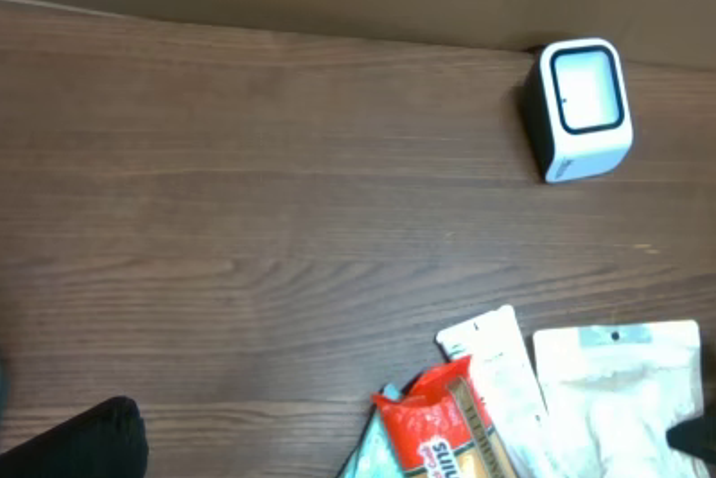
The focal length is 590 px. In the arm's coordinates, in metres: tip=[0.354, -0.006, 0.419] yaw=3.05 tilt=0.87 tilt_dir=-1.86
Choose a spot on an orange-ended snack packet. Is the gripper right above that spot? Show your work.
Orange-ended snack packet: pixel (438, 426)
Going straight down, the gripper lands at: (328, 455)
Offset right in the picture: about 0.082 m
Offset up in the picture: about 0.022 m
Picture right, in the arm's axes = (cos(yaw), sin(yaw)) = (cos(3.05), sin(3.05)) = (-0.996, 0.091)
Picture up, in the arm's axes = (-sin(yaw), cos(yaw)) = (-0.091, -0.996)
Move = offset right * picture right + offset up * picture up = 0.082 * (-0.996, 0.091) + 0.022 * (-0.091, -0.996) = (-0.084, -0.014) m
New position = tip + move = (0.354, -0.006) + (-0.084, -0.014) = (0.270, -0.020) m
Length of the move = sqrt((-0.084)^2 + (-0.014)^2) = 0.085 m
Lined up (within 0.02 m)? 0.085 >= 0.02, so no
